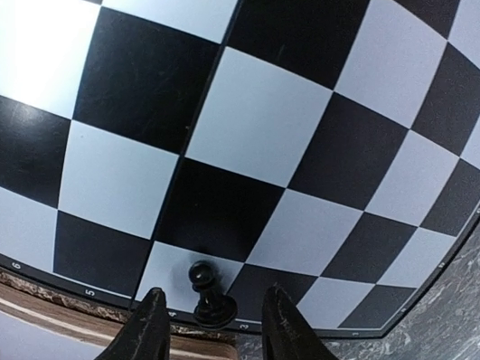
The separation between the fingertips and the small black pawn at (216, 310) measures 4 mm.
